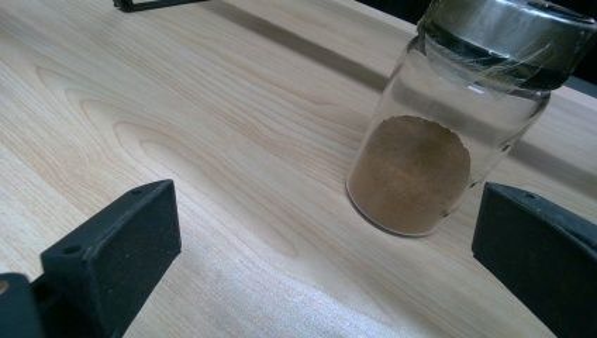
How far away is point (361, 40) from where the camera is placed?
0.362 meters

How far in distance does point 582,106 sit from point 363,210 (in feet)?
1.257

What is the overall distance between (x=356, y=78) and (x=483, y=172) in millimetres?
178

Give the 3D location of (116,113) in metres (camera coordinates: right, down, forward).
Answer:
(-0.106, -0.033, 0.177)

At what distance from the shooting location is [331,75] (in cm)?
27.6

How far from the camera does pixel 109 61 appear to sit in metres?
0.215

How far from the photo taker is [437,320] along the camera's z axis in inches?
5.02

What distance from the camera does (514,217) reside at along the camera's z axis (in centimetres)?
7.7

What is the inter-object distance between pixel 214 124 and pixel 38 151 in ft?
0.287

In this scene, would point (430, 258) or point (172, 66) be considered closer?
point (430, 258)

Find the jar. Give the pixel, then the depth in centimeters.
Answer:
(449, 120), 11.4 centimeters

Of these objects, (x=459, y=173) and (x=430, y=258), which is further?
(x=430, y=258)

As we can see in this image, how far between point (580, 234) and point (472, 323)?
86mm

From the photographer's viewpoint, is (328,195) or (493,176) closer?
(328,195)

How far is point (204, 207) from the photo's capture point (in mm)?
143

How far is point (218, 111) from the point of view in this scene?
0.200 metres

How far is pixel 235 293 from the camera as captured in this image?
11.8cm

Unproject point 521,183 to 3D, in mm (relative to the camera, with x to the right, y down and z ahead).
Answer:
(160, 10, 216)
